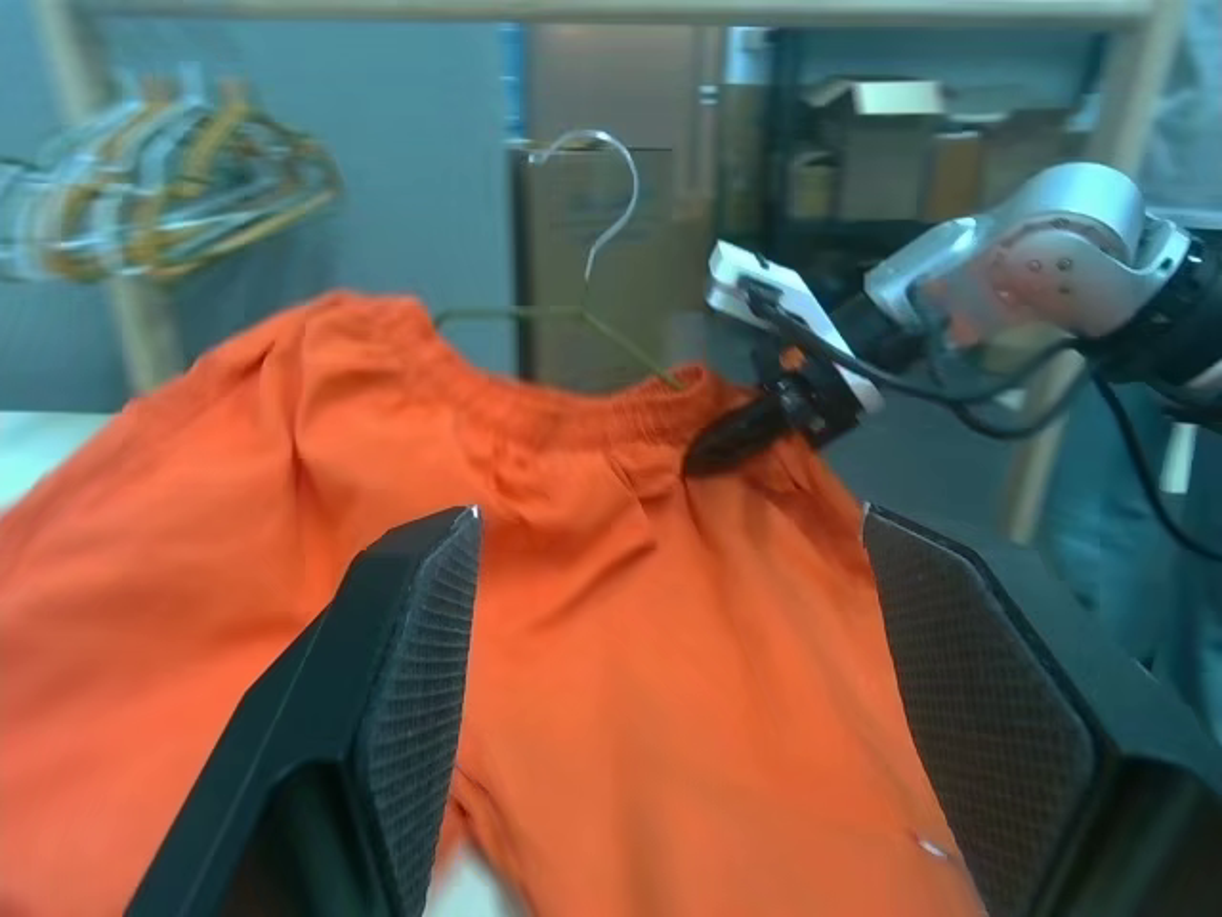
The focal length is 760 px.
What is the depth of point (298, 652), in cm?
7.1
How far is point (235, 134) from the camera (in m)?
0.604
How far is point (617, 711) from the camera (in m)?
0.317
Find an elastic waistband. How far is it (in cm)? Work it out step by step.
Position in the image: (566, 425)
Opposite edges: (393, 352), (705, 425)
Size in pixels = sqrt((705 - 393)**2 + (425 - 352)**2) = 320 px
True size ~ 16.7 cm
Distance = focal length * true size / size in pixels = 760 * 16.7 / 320 = 39.7 cm
